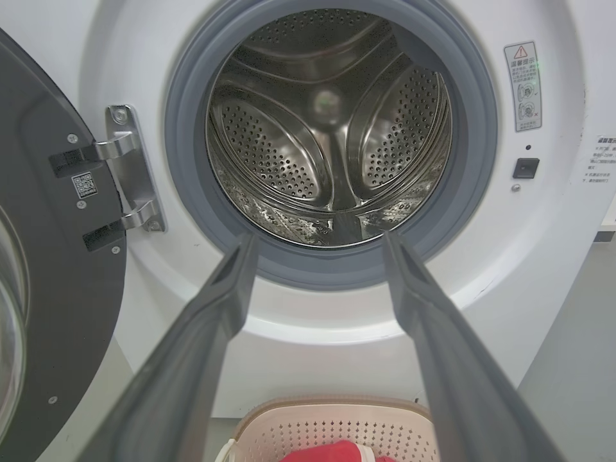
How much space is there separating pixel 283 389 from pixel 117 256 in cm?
32.4

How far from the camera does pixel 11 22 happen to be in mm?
265

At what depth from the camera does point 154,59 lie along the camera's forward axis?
293 millimetres

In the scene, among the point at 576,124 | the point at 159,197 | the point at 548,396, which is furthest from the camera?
the point at 548,396

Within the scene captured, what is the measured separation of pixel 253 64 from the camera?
2.140ft

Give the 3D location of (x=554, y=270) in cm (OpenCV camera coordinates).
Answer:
(29.8, 4.8, 35.9)

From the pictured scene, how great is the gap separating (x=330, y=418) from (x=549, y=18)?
544 mm

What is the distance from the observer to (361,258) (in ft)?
1.41

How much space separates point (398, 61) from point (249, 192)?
43.7 centimetres

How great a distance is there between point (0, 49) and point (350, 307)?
42.2 centimetres

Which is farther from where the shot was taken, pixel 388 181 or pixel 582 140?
pixel 388 181

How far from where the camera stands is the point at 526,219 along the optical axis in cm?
34.4

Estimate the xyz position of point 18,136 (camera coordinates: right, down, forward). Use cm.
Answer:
(-22.0, -7.1, 24.1)

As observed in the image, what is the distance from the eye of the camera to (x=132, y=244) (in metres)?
0.39

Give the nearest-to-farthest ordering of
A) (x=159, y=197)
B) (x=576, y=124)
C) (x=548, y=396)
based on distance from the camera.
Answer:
(x=576, y=124)
(x=159, y=197)
(x=548, y=396)

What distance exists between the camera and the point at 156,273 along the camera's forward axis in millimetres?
403

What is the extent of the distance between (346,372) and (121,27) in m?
0.49

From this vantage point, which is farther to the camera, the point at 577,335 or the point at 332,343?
the point at 577,335

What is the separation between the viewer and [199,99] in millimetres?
309

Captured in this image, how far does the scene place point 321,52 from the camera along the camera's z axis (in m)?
0.62

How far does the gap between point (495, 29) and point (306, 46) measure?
44.5cm

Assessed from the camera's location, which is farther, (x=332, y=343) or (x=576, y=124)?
(x=332, y=343)

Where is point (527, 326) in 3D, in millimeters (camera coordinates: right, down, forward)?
(299, 131, 410)
